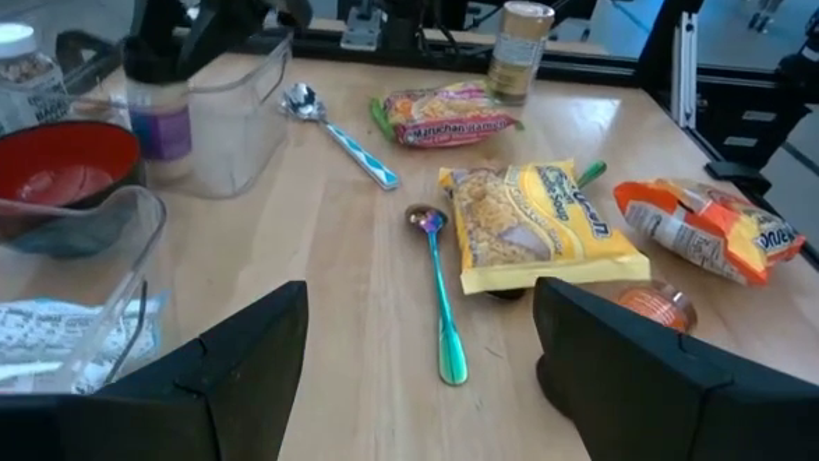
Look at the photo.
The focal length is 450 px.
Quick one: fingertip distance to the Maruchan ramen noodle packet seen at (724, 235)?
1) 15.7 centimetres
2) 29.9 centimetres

2

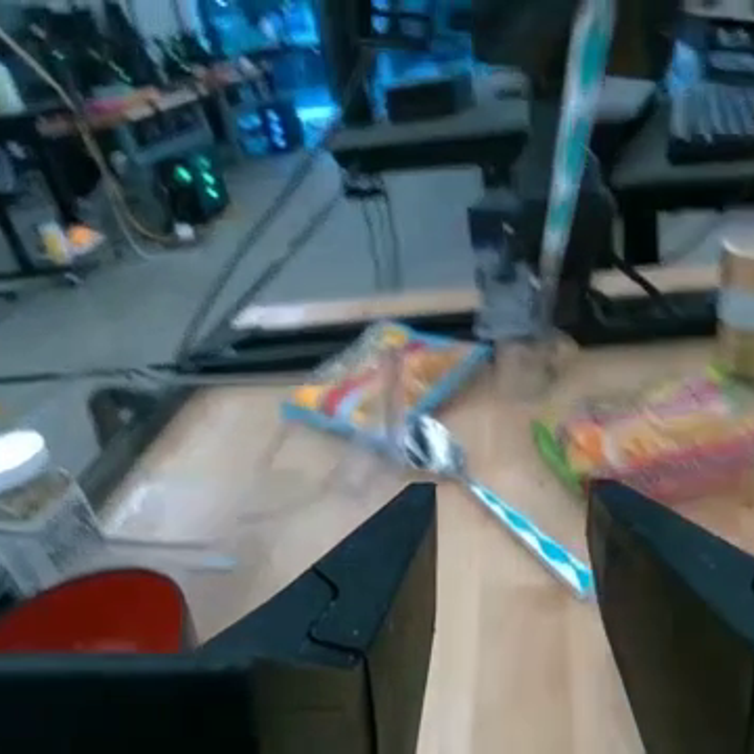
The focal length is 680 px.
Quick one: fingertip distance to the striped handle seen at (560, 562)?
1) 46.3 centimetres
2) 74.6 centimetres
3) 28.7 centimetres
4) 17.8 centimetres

3

